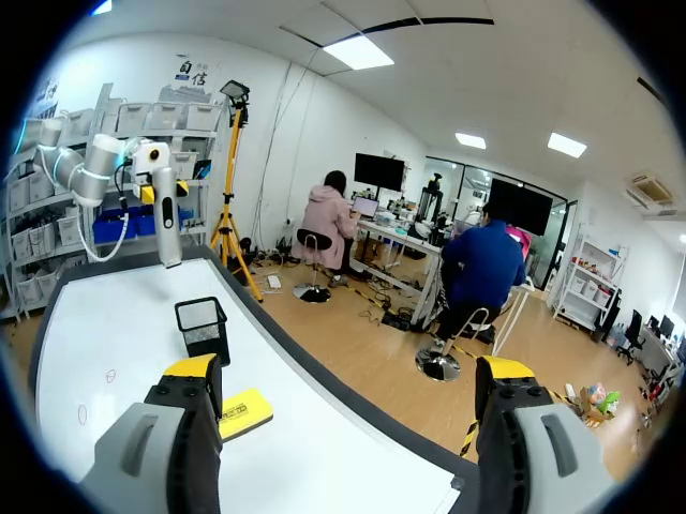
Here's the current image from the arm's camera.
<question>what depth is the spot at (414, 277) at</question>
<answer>It's roughly 317.0 cm from the lens.</answer>
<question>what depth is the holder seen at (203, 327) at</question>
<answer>It's roughly 26.2 cm from the lens.</answer>
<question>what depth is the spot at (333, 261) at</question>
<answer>It's roughly 189.3 cm from the lens.</answer>
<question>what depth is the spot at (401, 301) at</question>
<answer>It's roughly 238.3 cm from the lens.</answer>
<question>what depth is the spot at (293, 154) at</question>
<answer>It's roughly 266.2 cm from the lens.</answer>
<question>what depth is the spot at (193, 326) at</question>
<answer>It's roughly 29.9 cm from the lens.</answer>
